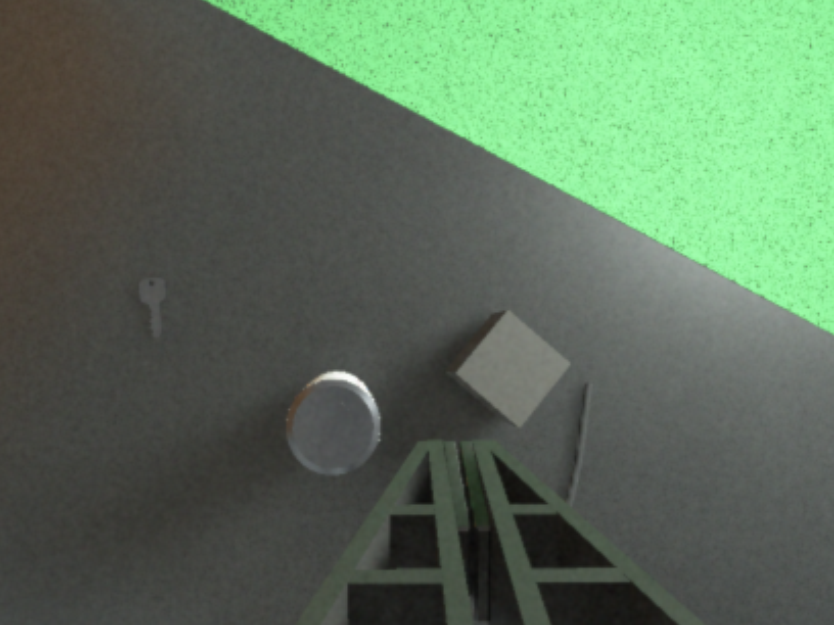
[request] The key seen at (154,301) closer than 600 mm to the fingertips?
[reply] yes
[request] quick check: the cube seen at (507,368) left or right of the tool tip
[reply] Looks like right.
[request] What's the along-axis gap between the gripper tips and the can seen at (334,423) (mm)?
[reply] Estimated 262 mm.
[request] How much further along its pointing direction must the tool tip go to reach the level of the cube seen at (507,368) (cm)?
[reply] About 35 cm, forward only.
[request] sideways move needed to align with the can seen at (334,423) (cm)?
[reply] Maybe 5 cm left.
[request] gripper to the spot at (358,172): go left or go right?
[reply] I'm going with left.
